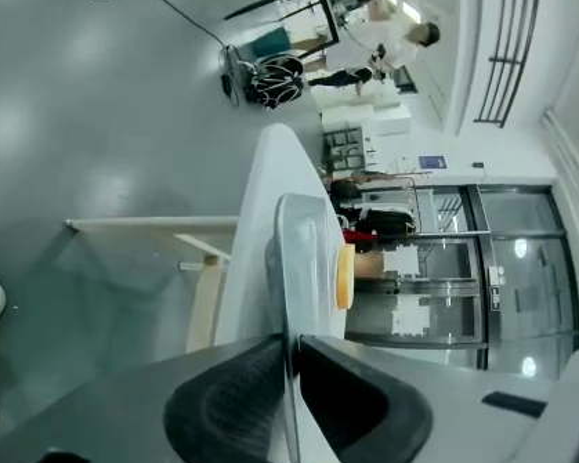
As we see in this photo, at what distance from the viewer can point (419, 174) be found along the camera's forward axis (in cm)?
295.9

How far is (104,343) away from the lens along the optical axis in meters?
0.502

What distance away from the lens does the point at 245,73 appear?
135.5 centimetres

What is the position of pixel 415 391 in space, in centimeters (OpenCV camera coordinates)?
(4.1, 5.1, 5.1)

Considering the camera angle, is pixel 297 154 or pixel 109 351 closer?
pixel 297 154

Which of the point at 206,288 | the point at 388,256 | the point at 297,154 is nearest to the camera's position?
the point at 297,154

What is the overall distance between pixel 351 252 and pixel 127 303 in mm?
757

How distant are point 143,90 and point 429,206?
3.683 metres

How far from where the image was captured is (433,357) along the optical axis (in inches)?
86.82

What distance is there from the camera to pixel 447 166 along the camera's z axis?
2.837 m

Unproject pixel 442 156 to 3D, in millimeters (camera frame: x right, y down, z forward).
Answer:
(2528, -1249, 2913)

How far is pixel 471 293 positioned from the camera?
2.319 m

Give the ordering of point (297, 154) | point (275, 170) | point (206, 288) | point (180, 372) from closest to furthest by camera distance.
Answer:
1. point (180, 372)
2. point (275, 170)
3. point (297, 154)
4. point (206, 288)

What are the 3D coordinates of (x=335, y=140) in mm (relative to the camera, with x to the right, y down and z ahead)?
(827, -1662, 3594)

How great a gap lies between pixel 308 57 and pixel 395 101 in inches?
101.49

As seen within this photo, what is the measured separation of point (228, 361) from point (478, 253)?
3722 mm

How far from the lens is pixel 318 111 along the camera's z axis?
353.9 centimetres

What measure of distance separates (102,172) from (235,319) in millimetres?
770

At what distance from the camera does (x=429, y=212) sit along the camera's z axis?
9.740 ft

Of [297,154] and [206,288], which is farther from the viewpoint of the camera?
[206,288]

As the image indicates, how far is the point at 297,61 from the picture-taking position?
1311 millimetres

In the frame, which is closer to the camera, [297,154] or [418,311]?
[297,154]

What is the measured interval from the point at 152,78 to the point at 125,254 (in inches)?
29.48
